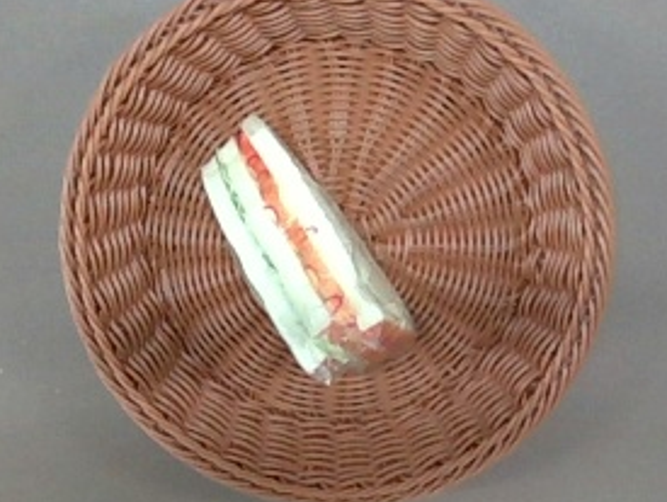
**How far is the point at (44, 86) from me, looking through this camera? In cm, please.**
55.2 centimetres

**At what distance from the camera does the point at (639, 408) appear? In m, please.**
0.565 metres

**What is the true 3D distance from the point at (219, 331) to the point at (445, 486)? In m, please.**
0.159 metres

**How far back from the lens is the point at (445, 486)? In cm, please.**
51.9 centimetres

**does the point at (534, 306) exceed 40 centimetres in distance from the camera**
Yes

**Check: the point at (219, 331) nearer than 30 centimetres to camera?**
No

